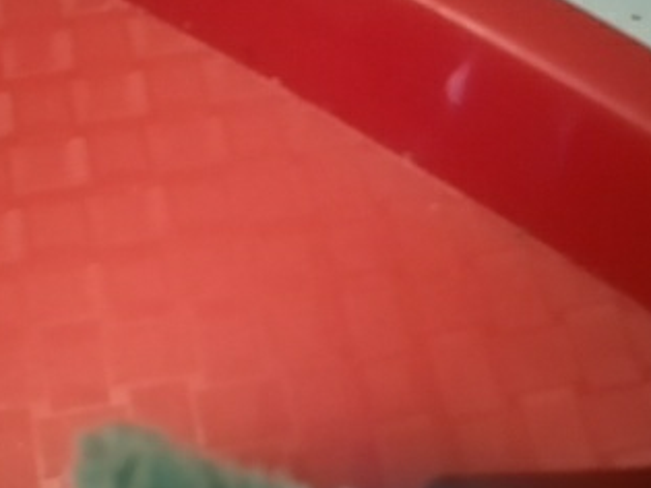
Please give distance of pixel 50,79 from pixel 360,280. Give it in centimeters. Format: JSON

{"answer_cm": 4.5}

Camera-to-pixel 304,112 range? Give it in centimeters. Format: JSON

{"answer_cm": 8.6}

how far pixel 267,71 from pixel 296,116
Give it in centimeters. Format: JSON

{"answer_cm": 0.7}

